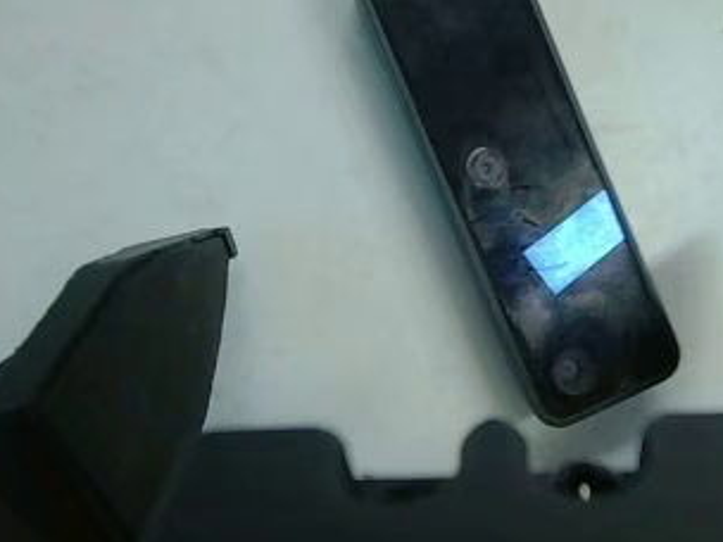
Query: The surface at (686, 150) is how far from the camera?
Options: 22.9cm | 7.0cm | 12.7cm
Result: 12.7cm
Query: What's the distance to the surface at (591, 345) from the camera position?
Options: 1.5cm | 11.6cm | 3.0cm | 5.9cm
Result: 11.6cm
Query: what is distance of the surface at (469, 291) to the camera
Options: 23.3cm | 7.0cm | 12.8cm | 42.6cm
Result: 12.8cm
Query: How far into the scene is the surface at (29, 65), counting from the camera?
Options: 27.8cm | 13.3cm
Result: 13.3cm
